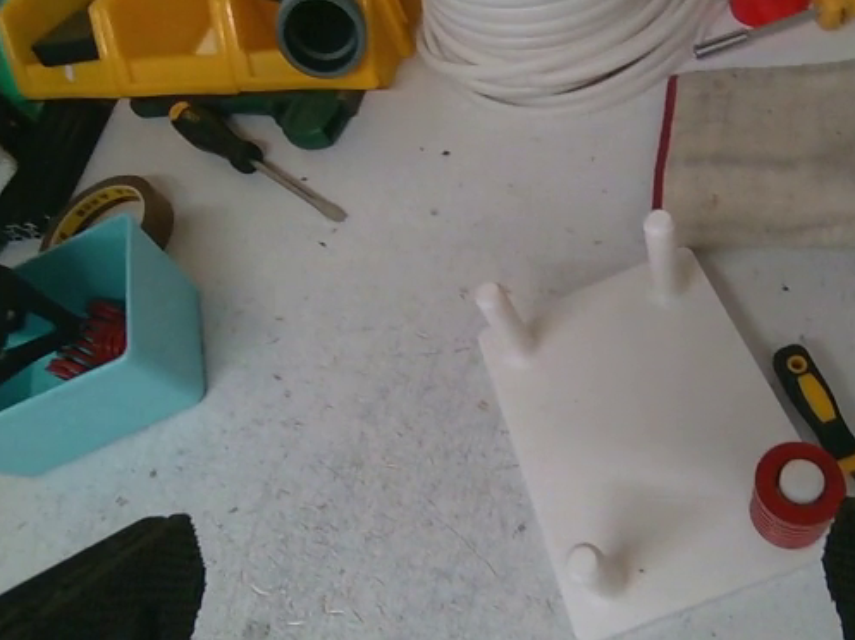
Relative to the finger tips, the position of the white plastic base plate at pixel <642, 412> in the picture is higher.
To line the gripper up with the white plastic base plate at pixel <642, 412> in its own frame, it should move 66 millimeters right and 113 millimeters down.
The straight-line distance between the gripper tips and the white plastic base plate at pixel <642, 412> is 233 millimeters.
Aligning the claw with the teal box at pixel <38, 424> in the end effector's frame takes 254 millimeters left and 146 millimeters down.
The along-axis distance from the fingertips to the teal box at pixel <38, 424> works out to 219 millimeters.
